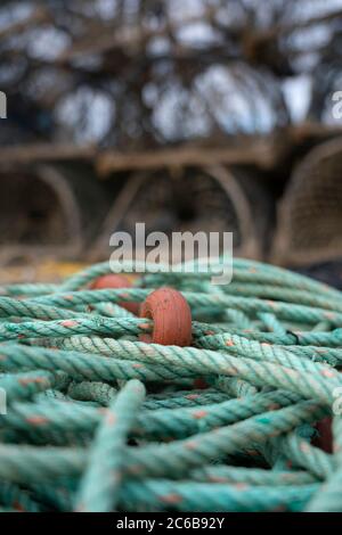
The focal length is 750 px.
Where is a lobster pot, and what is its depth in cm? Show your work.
Pixel: (192, 207)
Edge pixels: (112, 207), (269, 205)
Size in the image = √((269 - 112)² + (207 - 205)²) = 157 px
Real size ≈ 43.4 cm
Distance from the camera = focal length · real size / size in the image = 750 · 43.4 / 157 = 207.3 cm
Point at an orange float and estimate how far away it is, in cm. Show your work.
Pixel: (168, 318)
Edge pixels: (157, 289), (177, 345)
Size in the image = √((177 - 157)² + (345 - 289)²) = 59 px
Real size ≈ 7.3 cm
Distance from the camera = focal length · real size / size in the image = 750 · 7.3 / 59 = 92.8 cm
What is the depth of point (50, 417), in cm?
83.7
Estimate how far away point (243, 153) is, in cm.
182.9
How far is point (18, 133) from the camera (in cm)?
241.6
